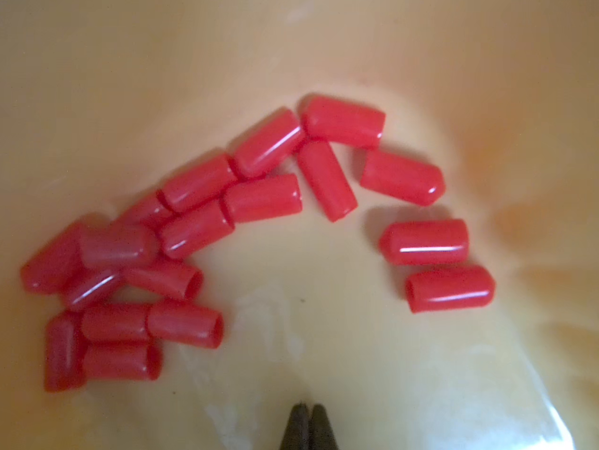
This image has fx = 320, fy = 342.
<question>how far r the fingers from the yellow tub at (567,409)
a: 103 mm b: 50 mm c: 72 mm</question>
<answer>c</answer>
